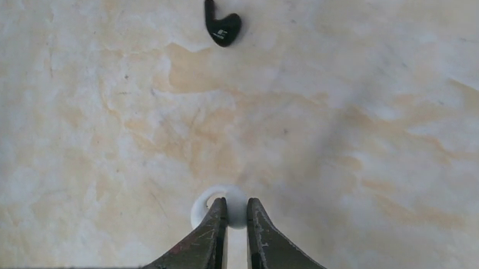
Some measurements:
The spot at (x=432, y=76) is 0 mm above the table.
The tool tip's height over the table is 36 mm.
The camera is 172 mm above the table.
